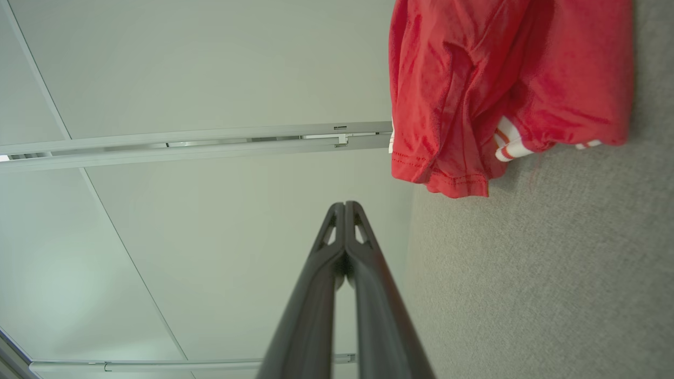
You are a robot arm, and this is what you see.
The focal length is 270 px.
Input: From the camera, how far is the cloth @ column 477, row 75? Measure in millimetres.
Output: 131 mm.
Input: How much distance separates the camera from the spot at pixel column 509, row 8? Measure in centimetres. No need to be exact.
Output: 12 cm.
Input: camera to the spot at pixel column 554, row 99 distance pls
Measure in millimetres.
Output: 124 mm.
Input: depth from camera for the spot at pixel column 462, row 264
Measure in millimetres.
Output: 250 mm.
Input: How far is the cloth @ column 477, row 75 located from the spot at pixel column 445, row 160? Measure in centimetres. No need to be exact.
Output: 5 cm.
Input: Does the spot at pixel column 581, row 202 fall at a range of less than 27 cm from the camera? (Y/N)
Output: Y.
